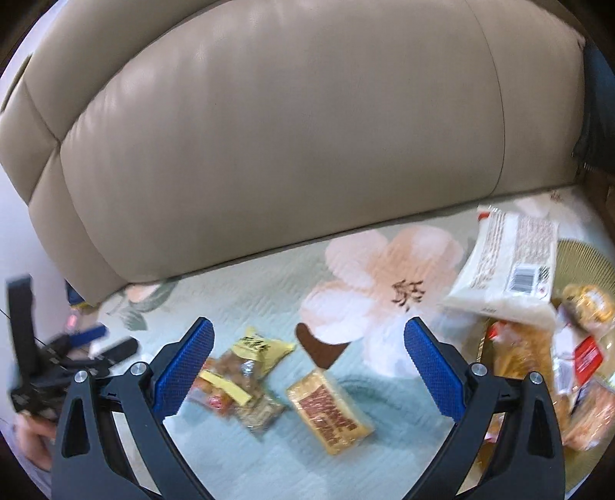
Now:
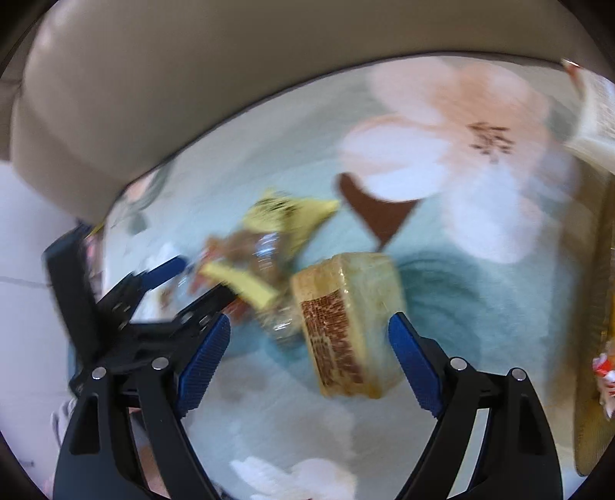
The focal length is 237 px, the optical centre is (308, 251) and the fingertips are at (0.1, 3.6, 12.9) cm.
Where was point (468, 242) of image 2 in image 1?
[380, 368]
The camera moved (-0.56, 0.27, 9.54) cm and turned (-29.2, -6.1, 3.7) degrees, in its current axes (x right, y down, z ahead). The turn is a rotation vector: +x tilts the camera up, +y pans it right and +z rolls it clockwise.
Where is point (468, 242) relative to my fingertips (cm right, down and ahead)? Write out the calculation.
In image 1: (380, 368)
Lens distortion: too large to triangulate
Depth by eye ≈ 12.7 cm
Right of the camera ≈ 10.3 cm
Down from the camera ≈ -0.6 cm
Offset = (right, down, depth) − fingertips = (10.3, -0.6, 12.7) − (0.1, 3.6, 12.9) = (10.2, -4.2, -0.2) cm
Would closing now pinch that exact spot? no
